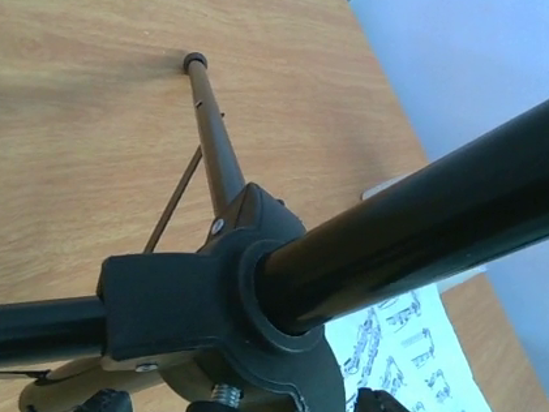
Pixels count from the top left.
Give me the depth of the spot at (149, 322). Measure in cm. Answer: 9.5 centimeters.
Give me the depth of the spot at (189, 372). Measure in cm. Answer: 10.3 centimeters.
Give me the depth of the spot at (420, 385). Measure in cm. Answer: 43.4 centimeters.
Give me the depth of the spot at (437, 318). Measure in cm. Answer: 46.2 centimeters.
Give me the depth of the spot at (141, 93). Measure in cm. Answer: 36.7 centimeters.
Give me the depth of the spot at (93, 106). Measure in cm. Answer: 33.0 centimeters.
